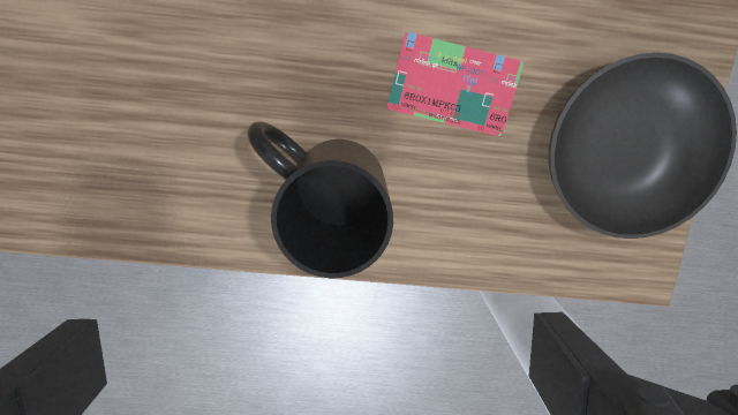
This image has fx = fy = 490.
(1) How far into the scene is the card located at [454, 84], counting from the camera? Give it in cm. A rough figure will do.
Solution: 35 cm
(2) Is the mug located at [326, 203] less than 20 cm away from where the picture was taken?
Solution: No
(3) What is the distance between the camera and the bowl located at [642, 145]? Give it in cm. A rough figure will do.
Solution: 36 cm
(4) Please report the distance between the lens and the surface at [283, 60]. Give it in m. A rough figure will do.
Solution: 0.34 m
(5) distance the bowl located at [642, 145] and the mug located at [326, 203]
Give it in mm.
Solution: 234 mm
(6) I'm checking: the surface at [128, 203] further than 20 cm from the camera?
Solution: Yes
